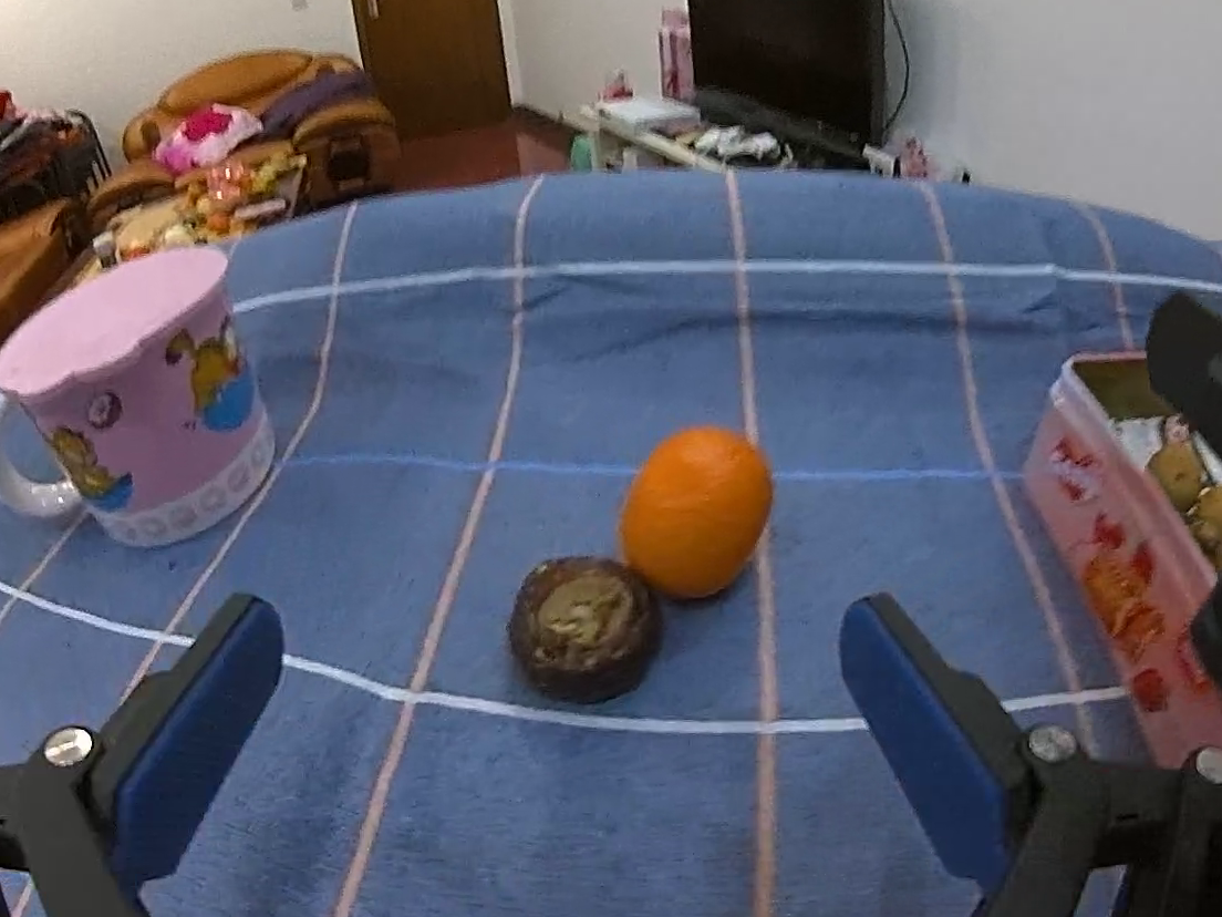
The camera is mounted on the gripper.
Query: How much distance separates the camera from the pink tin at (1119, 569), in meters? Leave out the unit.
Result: 0.140
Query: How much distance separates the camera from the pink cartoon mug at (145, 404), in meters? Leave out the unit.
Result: 0.193
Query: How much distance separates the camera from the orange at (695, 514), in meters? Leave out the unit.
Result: 0.164
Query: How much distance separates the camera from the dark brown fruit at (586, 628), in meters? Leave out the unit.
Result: 0.154
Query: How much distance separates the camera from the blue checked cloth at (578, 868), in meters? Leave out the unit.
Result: 0.124
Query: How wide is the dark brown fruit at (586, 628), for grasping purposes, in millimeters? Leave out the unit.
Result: 38
